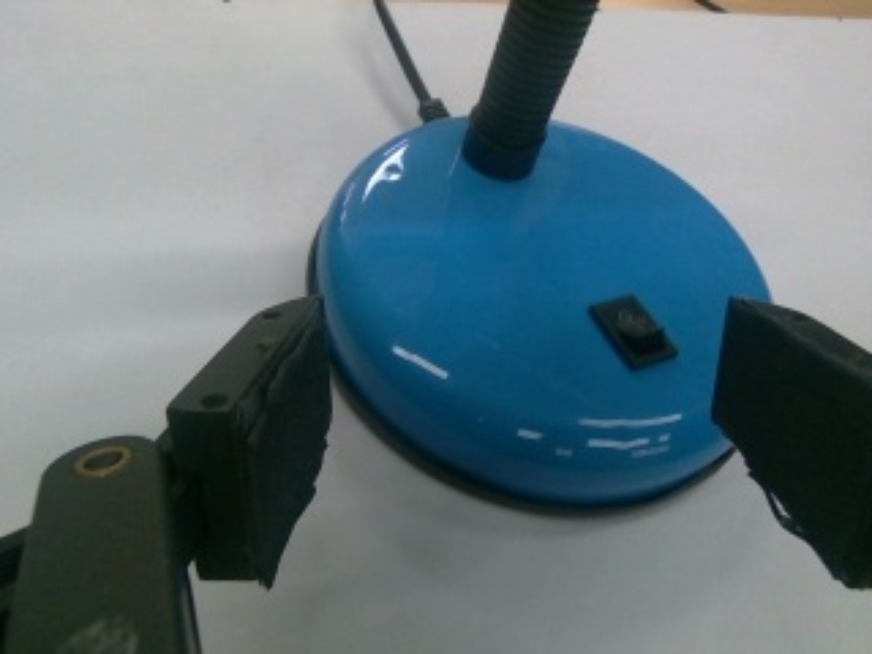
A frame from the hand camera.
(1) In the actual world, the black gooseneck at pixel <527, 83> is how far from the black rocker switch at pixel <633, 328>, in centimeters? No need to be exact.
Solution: around 7 cm
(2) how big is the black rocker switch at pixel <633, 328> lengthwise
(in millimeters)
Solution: around 20 mm
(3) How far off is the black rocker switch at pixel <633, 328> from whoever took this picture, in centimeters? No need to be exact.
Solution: around 15 cm
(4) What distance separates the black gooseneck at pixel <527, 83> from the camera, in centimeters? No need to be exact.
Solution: around 16 cm
